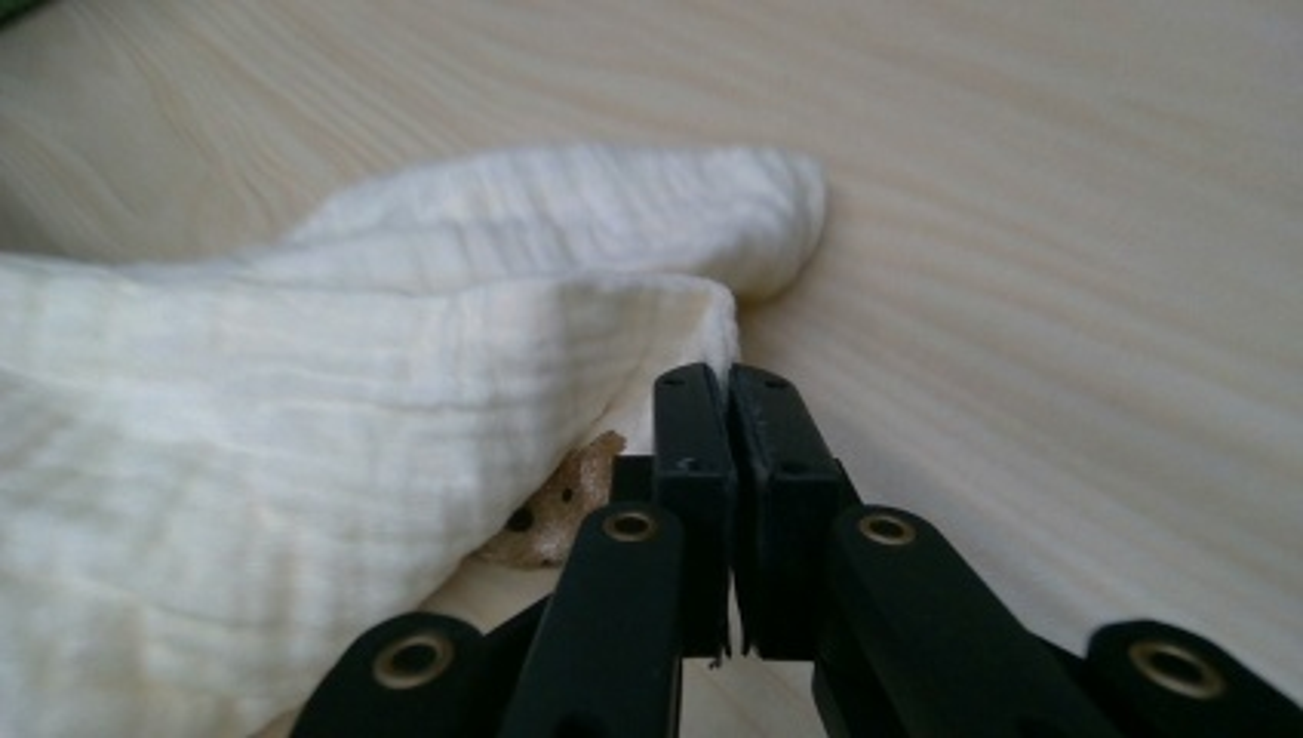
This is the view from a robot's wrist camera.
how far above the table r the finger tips 3.1 centimeters
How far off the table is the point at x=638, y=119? 0.0 centimeters
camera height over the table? 13.2 centimeters
